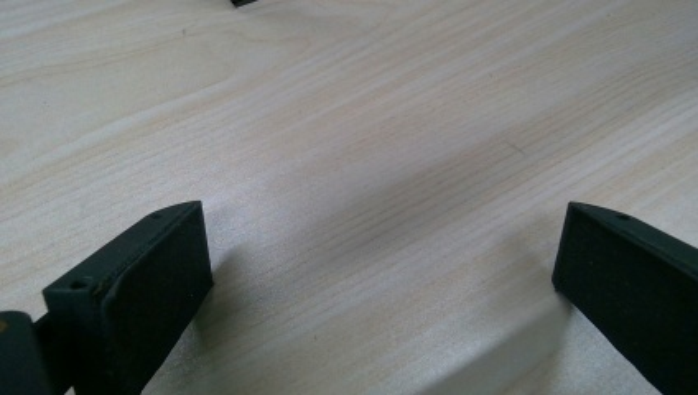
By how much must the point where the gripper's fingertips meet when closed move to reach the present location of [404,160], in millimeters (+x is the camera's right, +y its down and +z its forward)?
(8, -19, 1)

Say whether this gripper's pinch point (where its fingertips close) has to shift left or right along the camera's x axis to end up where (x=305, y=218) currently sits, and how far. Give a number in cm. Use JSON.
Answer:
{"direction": "left", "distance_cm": 2.3}

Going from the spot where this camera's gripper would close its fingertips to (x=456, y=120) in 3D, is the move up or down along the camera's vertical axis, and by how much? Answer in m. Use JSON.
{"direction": "up", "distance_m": 0.033}

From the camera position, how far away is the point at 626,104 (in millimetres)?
124

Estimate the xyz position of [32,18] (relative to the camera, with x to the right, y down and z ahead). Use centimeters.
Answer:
(-12.8, -7.2, 14.4)

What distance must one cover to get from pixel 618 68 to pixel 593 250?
3.77 inches

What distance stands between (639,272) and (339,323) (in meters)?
0.07

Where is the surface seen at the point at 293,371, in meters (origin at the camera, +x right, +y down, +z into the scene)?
(-0.014, 0.043, 0.088)

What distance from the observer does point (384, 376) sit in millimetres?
88

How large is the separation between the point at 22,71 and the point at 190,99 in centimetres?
6.6

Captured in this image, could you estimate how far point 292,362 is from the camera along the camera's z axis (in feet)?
0.29

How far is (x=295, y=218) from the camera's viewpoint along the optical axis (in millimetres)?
106

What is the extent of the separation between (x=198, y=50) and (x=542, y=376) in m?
0.15

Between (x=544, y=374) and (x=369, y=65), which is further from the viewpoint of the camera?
(x=369, y=65)

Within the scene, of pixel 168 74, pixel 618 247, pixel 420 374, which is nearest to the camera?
pixel 618 247

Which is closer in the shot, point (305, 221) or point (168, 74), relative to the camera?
point (305, 221)

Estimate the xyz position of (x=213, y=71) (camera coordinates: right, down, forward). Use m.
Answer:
(-0.050, -0.047, 0.131)

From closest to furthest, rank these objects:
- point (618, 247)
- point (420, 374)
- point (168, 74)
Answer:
point (618, 247), point (420, 374), point (168, 74)

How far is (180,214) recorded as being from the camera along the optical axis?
0.250 ft

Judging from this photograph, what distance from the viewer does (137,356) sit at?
0.06 metres

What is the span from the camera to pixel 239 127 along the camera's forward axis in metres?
0.12

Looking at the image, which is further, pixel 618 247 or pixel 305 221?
pixel 305 221

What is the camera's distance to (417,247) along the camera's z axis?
0.10 meters

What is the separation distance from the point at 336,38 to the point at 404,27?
0.03 meters

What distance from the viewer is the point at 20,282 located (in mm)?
98

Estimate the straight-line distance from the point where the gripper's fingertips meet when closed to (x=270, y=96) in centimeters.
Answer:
5.8
